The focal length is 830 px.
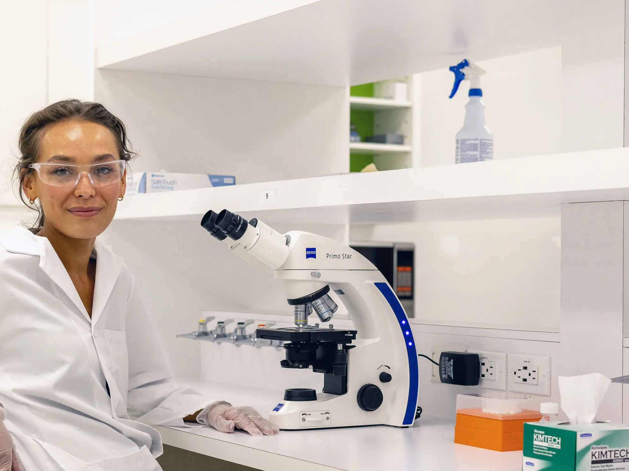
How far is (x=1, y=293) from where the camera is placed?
1.46 meters

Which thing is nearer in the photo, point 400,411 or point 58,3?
point 400,411

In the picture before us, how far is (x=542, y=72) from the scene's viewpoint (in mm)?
4084

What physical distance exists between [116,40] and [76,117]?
0.89 m

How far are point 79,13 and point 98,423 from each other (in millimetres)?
2705

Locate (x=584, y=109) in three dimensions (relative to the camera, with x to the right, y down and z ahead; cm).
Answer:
(52, -25, 163)

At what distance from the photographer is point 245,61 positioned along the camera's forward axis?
7.63 feet

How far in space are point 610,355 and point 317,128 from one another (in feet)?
4.68

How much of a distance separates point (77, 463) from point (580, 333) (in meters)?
0.98

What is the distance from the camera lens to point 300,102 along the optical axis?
2.72 m

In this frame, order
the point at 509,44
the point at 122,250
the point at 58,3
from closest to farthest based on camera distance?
1. the point at 509,44
2. the point at 122,250
3. the point at 58,3

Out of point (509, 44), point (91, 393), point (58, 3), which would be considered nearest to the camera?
point (91, 393)

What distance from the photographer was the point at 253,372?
2.41 m

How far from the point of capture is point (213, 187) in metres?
2.22

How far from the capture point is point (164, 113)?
252 centimetres

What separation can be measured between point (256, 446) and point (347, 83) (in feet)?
4.76

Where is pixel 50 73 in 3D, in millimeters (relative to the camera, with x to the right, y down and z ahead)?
(-1192, -734, 3722)

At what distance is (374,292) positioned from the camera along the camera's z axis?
1811 mm

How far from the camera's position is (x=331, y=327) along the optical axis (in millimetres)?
1817

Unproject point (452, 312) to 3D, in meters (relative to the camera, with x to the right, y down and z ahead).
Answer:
(0.71, 0.40, 4.32)

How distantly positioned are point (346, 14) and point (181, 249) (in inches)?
40.5

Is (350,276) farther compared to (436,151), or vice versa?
(436,151)
